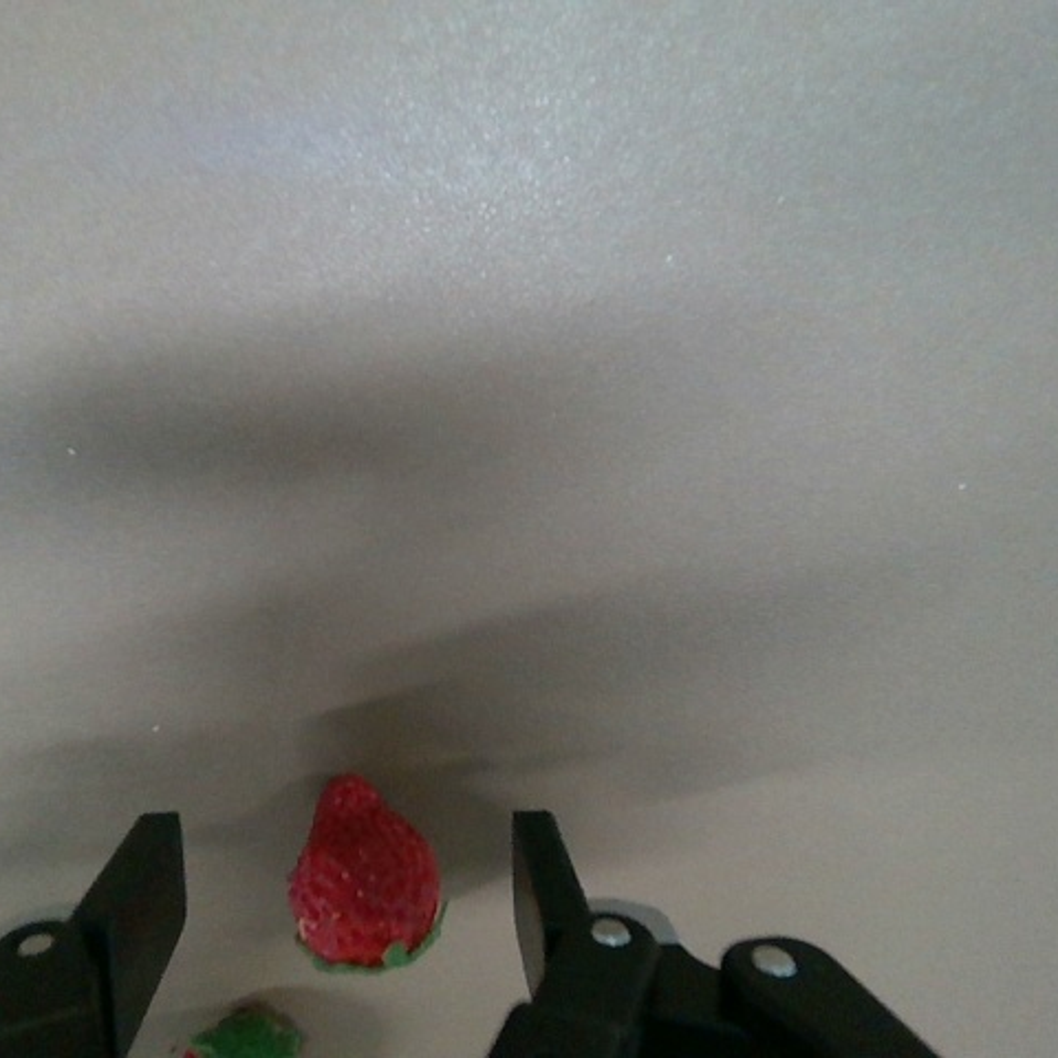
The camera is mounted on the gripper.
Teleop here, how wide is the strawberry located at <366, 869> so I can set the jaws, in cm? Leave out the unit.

2.9

